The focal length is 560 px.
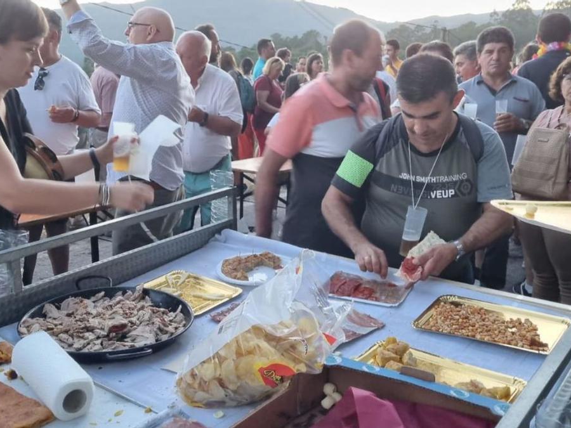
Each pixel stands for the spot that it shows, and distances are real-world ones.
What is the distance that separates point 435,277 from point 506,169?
55cm

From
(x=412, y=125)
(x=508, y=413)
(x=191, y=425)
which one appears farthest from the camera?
(x=412, y=125)

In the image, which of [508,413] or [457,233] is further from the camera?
[457,233]

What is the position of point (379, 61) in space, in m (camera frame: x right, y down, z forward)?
(0.48, -0.78, 2.89)

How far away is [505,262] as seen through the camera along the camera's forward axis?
4.44 meters

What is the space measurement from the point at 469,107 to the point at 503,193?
60.3 inches

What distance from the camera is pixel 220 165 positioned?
4.85 m

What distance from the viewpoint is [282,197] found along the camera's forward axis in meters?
7.86

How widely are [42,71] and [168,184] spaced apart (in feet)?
4.26

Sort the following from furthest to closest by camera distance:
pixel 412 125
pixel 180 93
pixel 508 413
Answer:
1. pixel 180 93
2. pixel 412 125
3. pixel 508 413

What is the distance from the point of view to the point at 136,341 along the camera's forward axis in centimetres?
161

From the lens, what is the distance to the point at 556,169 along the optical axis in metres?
3.69

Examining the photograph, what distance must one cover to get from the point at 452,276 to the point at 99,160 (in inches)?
64.2

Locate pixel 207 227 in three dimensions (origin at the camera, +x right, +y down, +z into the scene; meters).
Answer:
(-0.37, 0.06, 2.62)

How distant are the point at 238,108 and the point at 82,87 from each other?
1.35 m

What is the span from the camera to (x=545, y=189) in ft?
12.3

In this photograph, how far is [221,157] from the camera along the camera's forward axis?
482 centimetres

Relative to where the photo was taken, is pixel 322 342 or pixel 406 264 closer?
pixel 322 342

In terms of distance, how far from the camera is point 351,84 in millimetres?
2862

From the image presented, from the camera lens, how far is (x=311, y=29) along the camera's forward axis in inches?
1152

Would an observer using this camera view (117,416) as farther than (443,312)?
No

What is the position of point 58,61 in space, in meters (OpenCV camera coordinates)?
(-1.62, -1.09, 3.92)

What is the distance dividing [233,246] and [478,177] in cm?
111
